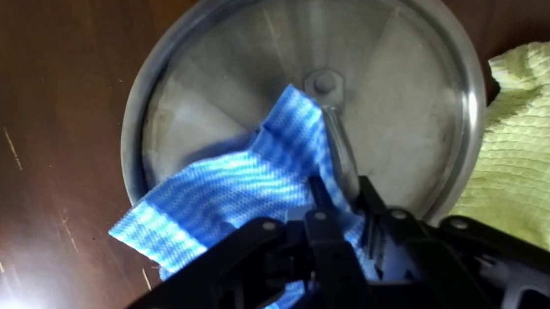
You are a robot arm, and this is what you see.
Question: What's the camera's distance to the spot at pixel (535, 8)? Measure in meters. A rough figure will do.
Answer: 0.32

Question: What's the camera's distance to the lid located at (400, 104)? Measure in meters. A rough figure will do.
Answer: 0.22

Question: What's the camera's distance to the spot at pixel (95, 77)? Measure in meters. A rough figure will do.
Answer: 0.28

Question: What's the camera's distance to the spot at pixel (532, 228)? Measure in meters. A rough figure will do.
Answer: 0.36

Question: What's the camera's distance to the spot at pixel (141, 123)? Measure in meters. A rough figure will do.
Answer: 0.21

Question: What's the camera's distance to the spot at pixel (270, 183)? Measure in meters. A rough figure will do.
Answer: 0.18

